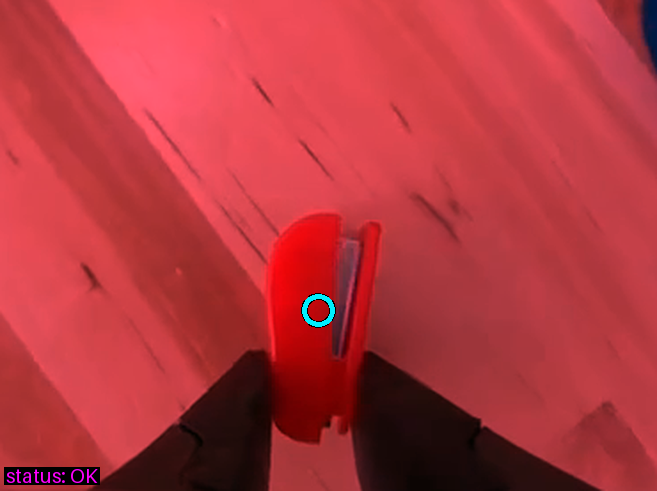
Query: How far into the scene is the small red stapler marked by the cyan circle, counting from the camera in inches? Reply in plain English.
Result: That's 4 inches.
